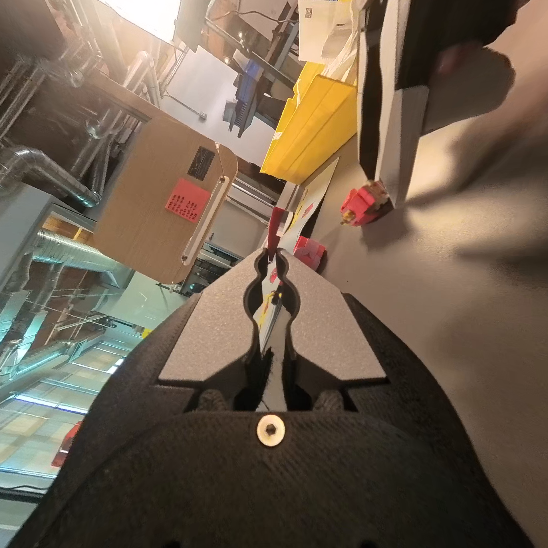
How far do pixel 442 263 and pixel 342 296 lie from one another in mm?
86

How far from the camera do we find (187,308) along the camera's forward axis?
0.290ft

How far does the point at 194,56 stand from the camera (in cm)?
471.0

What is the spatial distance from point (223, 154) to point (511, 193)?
515 millimetres

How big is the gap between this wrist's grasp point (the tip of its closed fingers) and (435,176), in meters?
0.137

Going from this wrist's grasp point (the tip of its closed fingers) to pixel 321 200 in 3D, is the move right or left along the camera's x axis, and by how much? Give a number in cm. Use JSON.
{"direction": "right", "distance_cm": 7.7}

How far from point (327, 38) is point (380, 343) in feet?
1.646

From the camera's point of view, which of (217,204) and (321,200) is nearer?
(321,200)

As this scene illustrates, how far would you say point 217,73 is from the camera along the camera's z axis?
4.856m

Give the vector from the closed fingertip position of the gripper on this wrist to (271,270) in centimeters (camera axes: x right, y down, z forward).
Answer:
(-0.5, 0.8, 25.5)

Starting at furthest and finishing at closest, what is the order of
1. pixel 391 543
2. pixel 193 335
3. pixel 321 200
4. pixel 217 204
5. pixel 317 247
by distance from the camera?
pixel 217 204
pixel 321 200
pixel 317 247
pixel 193 335
pixel 391 543

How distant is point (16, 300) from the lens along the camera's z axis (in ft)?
9.604

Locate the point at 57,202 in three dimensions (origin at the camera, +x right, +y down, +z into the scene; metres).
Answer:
(-2.258, -0.750, 2.402)

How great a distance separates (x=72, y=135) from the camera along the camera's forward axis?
2.982 metres

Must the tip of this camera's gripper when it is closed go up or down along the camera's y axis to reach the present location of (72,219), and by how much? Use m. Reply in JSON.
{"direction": "up", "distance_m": 0.653}

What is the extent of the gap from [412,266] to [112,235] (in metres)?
0.593

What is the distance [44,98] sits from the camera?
99.73 inches

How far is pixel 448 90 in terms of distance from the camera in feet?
0.386

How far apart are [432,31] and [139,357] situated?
173 millimetres

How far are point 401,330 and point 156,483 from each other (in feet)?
0.466

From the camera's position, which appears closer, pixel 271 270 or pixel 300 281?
pixel 300 281

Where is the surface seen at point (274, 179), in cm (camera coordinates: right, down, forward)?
(1.3, -123.1, 299.1)

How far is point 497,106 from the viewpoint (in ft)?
0.390

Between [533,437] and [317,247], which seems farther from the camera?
[317,247]

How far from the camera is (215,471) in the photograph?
0.044 metres

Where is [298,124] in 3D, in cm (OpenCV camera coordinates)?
(4.1, -24.6, 37.8)

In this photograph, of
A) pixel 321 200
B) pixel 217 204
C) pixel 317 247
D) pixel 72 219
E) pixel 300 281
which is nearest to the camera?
pixel 300 281
